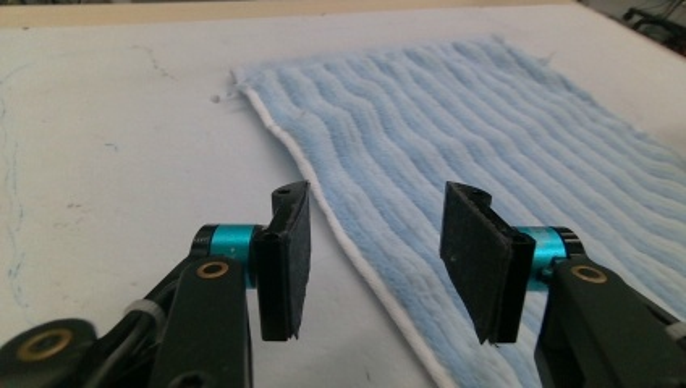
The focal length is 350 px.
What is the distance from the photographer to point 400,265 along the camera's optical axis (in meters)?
0.145

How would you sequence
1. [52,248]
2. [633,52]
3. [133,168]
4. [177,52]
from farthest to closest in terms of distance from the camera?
[633,52], [177,52], [133,168], [52,248]

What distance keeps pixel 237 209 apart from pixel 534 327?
12.3 centimetres

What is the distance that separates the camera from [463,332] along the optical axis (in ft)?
0.429

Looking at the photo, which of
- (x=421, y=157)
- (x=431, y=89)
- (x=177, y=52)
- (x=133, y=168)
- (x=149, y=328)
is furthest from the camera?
(x=431, y=89)

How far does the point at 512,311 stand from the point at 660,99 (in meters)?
0.381

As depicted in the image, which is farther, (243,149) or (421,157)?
(421,157)

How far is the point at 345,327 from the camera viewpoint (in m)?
0.124

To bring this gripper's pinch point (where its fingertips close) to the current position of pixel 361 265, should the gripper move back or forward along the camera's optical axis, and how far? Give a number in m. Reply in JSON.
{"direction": "forward", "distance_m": 0.029}

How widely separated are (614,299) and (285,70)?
0.211 metres

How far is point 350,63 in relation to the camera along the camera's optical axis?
25.0cm

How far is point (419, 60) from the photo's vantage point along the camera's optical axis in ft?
0.902

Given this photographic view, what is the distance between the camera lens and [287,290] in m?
0.073

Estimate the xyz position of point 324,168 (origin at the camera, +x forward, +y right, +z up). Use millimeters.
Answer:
(174, -9, 12)

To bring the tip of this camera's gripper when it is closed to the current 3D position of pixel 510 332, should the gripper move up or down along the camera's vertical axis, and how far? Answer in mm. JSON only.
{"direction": "down", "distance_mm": 23}

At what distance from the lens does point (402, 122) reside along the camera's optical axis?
0.702 feet

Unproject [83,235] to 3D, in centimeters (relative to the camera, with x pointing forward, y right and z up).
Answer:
(12.8, -9.5, -1.6)

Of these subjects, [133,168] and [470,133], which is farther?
[470,133]

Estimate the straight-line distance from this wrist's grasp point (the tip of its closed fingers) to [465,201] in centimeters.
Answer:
3.1

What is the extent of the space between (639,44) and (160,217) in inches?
21.93

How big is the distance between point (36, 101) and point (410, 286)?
195mm

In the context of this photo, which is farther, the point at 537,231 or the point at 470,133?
the point at 470,133

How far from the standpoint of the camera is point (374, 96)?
227 mm

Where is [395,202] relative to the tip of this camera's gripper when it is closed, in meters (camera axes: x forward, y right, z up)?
(0.055, 0.015, 0.002)

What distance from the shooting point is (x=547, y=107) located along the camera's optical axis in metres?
0.265

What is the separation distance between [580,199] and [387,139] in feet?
0.377

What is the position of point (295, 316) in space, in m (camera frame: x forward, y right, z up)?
(0.078, -0.010, -0.028)
